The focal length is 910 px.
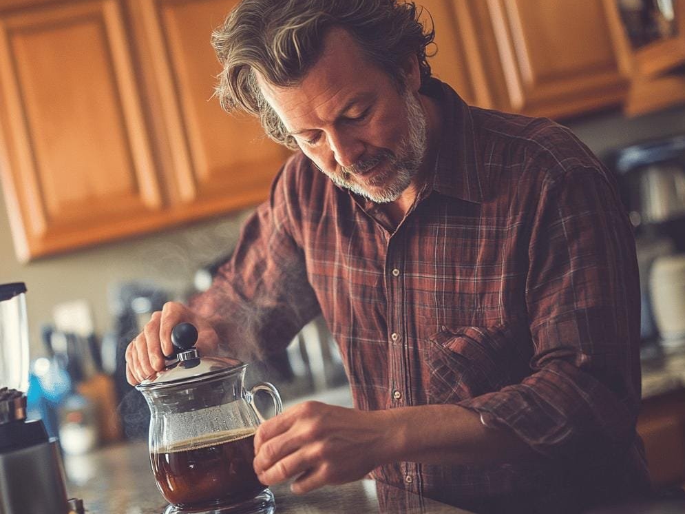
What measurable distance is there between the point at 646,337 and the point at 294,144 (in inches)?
66.1

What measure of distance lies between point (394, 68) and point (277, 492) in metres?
0.66

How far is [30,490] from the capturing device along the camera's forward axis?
41.0 inches

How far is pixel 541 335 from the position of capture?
1219 millimetres

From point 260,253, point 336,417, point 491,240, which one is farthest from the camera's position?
point 260,253

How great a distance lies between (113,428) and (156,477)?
6.45ft

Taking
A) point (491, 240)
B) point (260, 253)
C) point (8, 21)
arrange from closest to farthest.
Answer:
point (491, 240) < point (260, 253) < point (8, 21)

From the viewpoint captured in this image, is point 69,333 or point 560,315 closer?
point 560,315

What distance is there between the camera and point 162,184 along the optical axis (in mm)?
3052

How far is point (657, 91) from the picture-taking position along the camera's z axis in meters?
3.10

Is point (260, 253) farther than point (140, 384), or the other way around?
point (260, 253)

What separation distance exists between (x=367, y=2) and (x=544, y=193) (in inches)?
15.4

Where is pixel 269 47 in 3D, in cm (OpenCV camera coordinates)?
(-11, -30, 131)

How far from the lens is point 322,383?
314cm

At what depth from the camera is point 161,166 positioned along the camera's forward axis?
10.0ft

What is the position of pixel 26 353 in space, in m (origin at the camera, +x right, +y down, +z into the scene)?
(-0.43, 0.13, 1.23)

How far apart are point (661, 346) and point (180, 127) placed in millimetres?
1672

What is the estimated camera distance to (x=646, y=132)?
3585mm

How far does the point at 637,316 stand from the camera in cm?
124

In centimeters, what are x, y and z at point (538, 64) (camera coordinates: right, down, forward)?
(67, -66, 317)

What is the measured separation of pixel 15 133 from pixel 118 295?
70cm

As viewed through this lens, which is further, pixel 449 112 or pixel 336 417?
pixel 449 112

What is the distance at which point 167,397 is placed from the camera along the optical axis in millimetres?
1201
